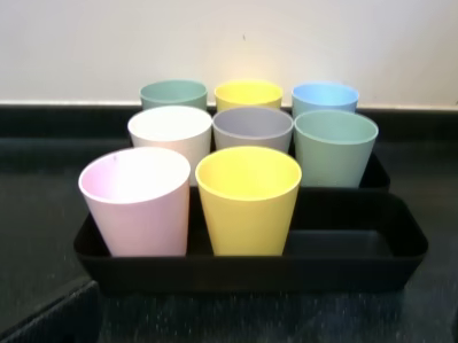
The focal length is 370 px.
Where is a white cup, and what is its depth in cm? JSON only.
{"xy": [172, 127], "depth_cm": 35.3}
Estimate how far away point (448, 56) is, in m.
0.45
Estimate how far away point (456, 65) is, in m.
0.46
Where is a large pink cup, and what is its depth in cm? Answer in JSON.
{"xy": [132, 182], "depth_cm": 28.0}
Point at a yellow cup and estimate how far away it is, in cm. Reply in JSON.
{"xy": [249, 176], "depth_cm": 29.4}
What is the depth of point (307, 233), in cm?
33.9
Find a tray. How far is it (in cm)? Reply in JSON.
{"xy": [356, 242], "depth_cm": 33.2}
